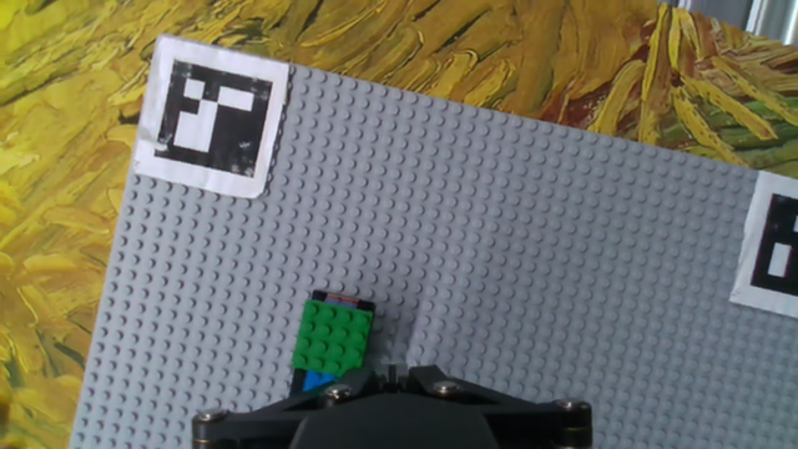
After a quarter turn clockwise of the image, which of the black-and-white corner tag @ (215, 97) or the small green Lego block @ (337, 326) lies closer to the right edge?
the black-and-white corner tag
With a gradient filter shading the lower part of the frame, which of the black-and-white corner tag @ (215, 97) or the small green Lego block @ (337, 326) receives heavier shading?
the small green Lego block
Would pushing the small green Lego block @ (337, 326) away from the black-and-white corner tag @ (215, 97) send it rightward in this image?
yes
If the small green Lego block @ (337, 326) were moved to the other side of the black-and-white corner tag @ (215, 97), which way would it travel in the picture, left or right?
left
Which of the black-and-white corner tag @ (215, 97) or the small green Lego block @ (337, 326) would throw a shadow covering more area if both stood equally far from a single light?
the black-and-white corner tag
